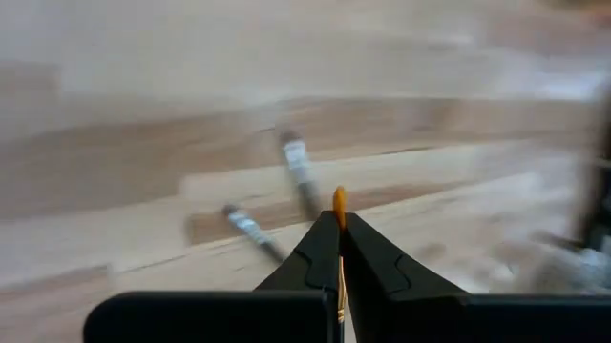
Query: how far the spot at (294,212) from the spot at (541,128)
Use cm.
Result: 34.0 centimetres
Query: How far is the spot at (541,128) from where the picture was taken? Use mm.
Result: 371 millimetres
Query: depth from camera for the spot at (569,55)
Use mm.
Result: 349 millimetres
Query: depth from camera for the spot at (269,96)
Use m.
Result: 0.184 metres
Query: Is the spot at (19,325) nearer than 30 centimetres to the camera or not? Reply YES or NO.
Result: YES
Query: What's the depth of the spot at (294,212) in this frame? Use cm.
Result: 22.1 centimetres
